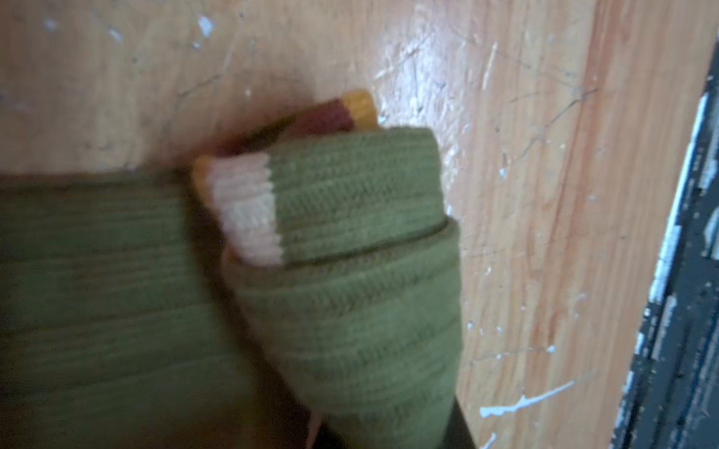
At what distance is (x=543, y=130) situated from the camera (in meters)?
0.106

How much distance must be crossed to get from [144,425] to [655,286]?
0.206 metres

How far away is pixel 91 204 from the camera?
75 mm

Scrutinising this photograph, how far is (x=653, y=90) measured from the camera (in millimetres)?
116

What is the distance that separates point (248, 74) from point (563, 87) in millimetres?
97

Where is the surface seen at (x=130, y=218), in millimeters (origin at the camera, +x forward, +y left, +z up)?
(78, 49, 2)

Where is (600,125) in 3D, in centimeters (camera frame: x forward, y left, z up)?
(11.3, -8.7, 3.4)

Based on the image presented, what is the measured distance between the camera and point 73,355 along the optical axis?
0.267 ft

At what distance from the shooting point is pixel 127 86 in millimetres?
72

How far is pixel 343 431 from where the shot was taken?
0.064m

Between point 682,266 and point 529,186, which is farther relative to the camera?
point 682,266

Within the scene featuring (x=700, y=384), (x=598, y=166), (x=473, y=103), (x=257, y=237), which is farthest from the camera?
(x=700, y=384)

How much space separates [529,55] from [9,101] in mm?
125

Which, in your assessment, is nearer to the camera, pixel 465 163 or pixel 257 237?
pixel 257 237

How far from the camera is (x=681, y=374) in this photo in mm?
184

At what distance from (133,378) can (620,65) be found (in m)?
0.169

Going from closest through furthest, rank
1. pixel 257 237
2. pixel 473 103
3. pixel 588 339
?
1. pixel 257 237
2. pixel 473 103
3. pixel 588 339

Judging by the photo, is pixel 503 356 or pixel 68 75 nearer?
pixel 68 75

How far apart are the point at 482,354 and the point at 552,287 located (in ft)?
0.121

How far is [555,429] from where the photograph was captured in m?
0.154

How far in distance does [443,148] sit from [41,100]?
91 mm

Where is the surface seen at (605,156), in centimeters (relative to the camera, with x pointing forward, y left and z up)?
(11.8, -9.2, 2.4)

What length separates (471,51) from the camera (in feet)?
0.300
